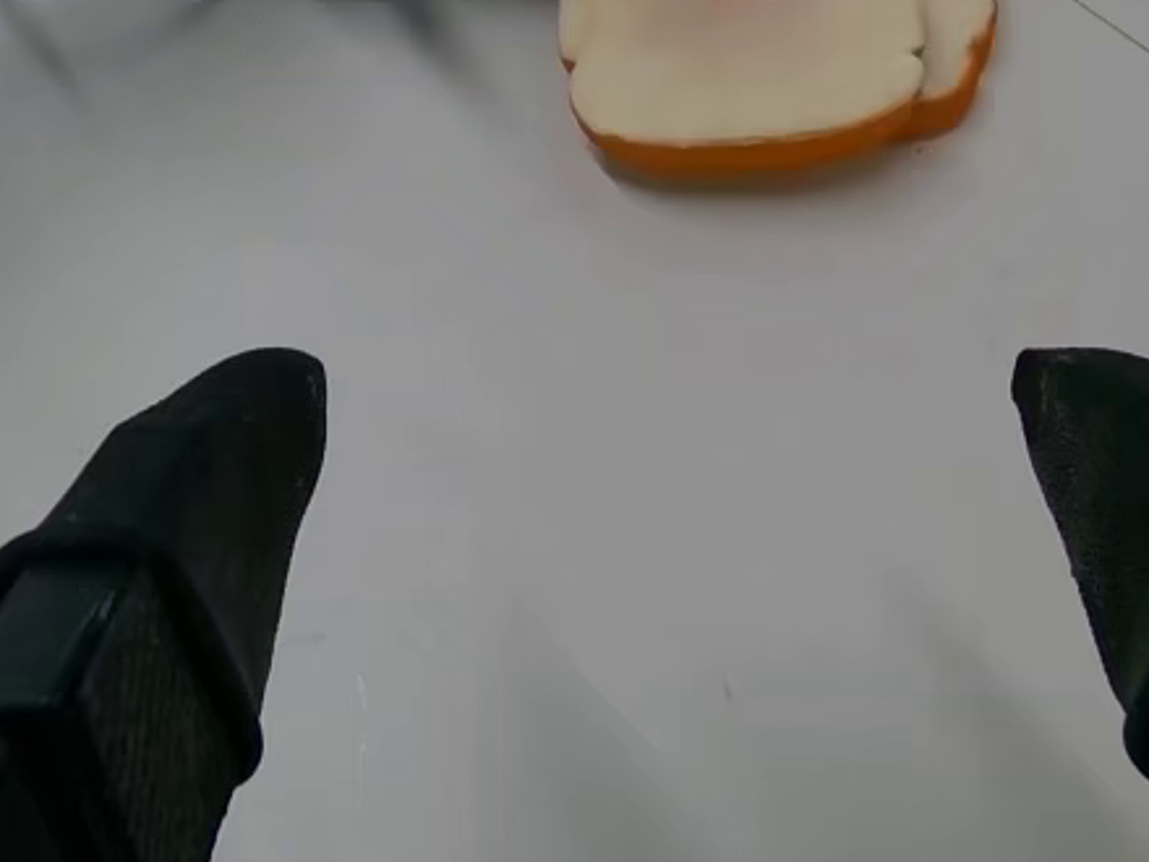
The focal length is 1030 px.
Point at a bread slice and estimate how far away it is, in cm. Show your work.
Pixel: (748, 35)
Edge pixels: (563, 28), (920, 5)
Apparent size = √((920 − 563)² + (28 − 5)²) = 358 px
Actual size ≈ 11.2 cm
Depth = focal length × actual size ÷ apparent size = 1030 × 11.2 ÷ 358 = 32.2 cm
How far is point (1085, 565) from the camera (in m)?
0.089
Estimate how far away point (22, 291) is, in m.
0.291
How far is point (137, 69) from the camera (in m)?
0.345
